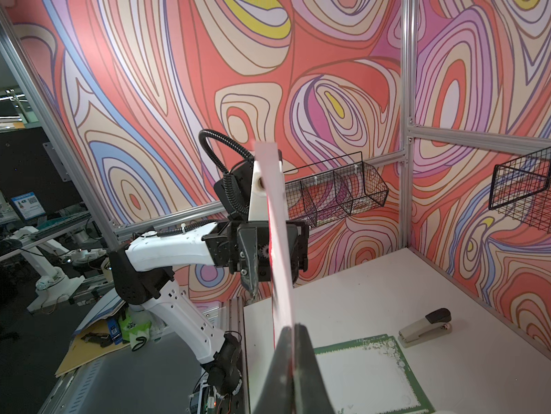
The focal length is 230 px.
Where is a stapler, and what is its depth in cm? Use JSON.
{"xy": [432, 326], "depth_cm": 63.4}
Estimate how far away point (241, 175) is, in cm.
34.4
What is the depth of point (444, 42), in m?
0.642
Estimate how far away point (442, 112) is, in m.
0.702
